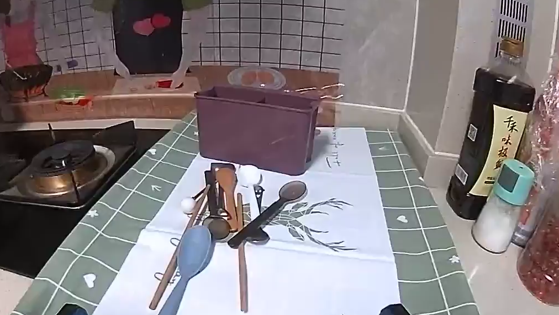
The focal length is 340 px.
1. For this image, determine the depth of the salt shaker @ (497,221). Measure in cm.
Around 34.0cm.
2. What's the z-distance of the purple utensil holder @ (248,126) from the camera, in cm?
The depth is 50.0cm.
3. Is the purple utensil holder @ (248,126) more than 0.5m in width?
No
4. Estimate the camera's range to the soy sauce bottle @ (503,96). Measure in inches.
It's 12.2in away.
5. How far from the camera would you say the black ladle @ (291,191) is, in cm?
Maybe 46.6cm.
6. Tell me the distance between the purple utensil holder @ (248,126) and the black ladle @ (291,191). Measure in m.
I get 0.119m.
